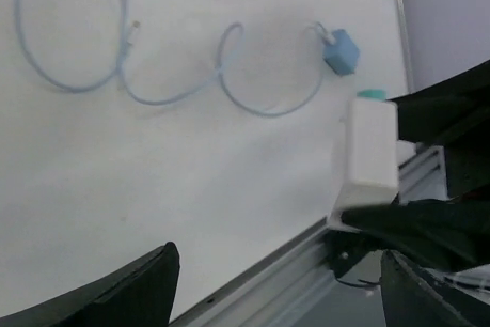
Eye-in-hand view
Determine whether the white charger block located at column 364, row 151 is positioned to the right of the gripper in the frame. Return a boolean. true
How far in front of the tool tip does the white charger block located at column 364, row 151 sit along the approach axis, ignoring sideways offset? about 7.8 cm
